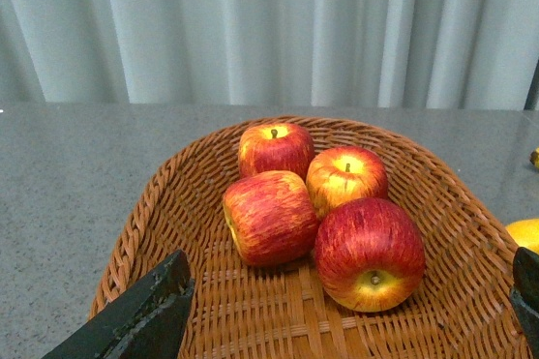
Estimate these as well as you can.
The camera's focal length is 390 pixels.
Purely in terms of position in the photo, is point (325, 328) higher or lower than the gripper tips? Lower
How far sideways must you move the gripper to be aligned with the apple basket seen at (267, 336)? 3.5 cm to the left
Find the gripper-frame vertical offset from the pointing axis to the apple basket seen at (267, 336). 13.9 cm down
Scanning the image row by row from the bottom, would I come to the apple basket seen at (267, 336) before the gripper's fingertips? Yep
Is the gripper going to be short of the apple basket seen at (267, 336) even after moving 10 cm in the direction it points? Nope
